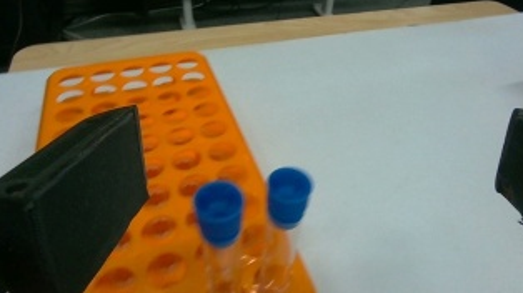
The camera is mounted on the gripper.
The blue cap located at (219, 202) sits 0.120 m from the camera.
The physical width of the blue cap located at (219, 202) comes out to 0.013 m.
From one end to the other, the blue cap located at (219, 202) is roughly 0.022 m.
